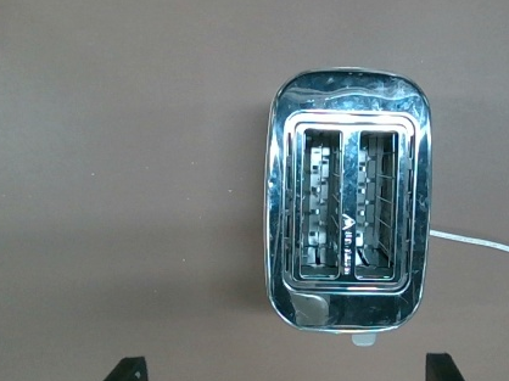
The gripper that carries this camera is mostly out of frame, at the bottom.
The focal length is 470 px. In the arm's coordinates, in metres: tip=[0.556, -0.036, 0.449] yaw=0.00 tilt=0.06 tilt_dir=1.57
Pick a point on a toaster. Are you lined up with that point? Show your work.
Toaster: at (348, 213)
Going straight down, the gripper lands at: (304, 239)
Offset right in the image ≈ 0.043 m
Offset up in the image ≈ 0.024 m
Image right, in the arm's axes = (cos(yaw), sin(yaw)) = (cos(0.00), sin(0.00)) = (1.000, 0.000)
Image up, in the arm's axes = (-sin(yaw), cos(yaw)) = (0.000, 1.000)
Move = offset right * image right + offset up * image up = 0.043 * (1.000, 0.000) + 0.024 * (0.000, 1.000) = (0.043, 0.024) m
Target = tip + move = (0.556, -0.036) + (0.043, 0.024) = (0.599, -0.012) m
Length of the move = sqrt(0.043^2 + 0.024^2) = 0.049 m
Lined up (within 0.02 m)? 0.049 >= 0.02, so no
